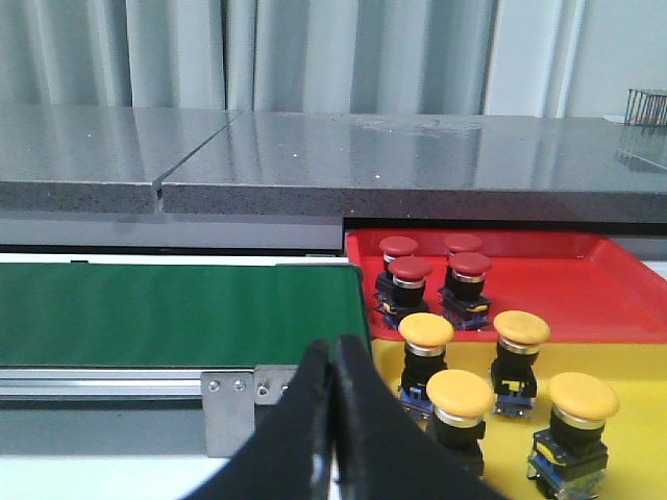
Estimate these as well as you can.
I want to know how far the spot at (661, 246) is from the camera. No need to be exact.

roughly 26 inches

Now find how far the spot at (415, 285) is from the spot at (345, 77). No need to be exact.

roughly 33 inches

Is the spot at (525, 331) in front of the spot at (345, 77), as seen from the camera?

yep

